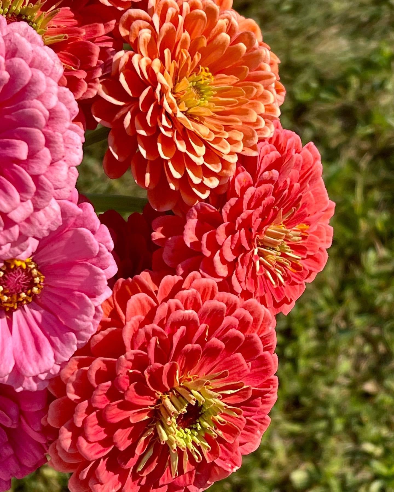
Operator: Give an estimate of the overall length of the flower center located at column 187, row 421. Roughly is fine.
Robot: Approximately 0.04 metres.
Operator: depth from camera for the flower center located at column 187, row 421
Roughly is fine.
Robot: Depth: 0.34 metres.
